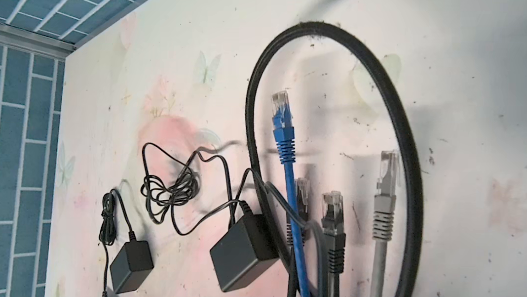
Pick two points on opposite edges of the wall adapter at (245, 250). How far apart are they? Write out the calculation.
True span ≈ 5.2 cm
Edges: (217, 278), (266, 231)
Span in the image = √((266 − 217)² + (278 − 231)²) = 68 px
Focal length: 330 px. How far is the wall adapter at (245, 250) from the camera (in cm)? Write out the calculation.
Depth = focal length × true span ÷ span in the image = 330 × 5.2 ÷ 68 = 25.2 cm
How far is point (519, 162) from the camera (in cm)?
15.6
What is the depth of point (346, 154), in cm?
21.9
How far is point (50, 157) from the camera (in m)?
0.713
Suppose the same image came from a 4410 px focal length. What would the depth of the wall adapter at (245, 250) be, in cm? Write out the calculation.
Depth = focal length × true span ÷ span in the image = 4410 × 5.2 ÷ 68 = 337.2 cm
